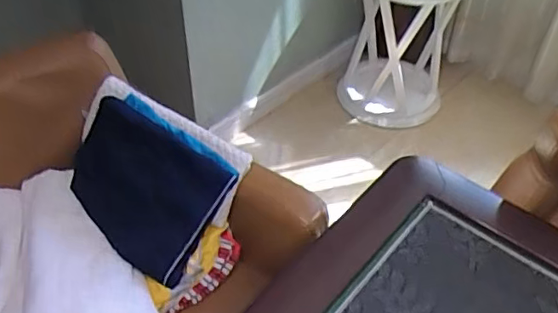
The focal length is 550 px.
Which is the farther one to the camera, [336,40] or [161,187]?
[336,40]

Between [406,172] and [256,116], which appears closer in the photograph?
[406,172]

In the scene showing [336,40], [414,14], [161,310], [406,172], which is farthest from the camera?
[336,40]

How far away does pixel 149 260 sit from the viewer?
3.039 ft

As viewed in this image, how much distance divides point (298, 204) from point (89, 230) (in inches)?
14.97

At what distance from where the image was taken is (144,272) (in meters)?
0.95

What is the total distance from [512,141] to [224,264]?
148.9 centimetres

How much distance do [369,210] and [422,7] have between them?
3.562 ft

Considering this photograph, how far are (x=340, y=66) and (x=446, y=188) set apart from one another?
4.696 ft

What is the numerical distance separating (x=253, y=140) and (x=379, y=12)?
2.314ft

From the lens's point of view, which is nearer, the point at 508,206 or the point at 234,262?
the point at 508,206

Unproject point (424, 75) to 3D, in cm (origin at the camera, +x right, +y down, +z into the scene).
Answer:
(59.6, -33.2, 223.3)

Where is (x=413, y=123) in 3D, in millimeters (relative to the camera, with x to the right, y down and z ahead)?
(507, -123, 2052)

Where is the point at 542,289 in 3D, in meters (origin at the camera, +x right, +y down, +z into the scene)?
(0.355, 0.180, 0.737)

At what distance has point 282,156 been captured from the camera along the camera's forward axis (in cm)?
199.7

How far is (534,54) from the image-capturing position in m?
2.21

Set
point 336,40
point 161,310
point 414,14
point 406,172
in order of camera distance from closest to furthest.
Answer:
1. point 406,172
2. point 161,310
3. point 414,14
4. point 336,40

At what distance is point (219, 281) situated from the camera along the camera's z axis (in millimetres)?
1008

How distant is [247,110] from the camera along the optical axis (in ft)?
6.35

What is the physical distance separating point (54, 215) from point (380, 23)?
5.018 ft

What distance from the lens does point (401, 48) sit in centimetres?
192.3

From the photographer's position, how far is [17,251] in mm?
945

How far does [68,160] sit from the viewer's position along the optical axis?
1.00 m
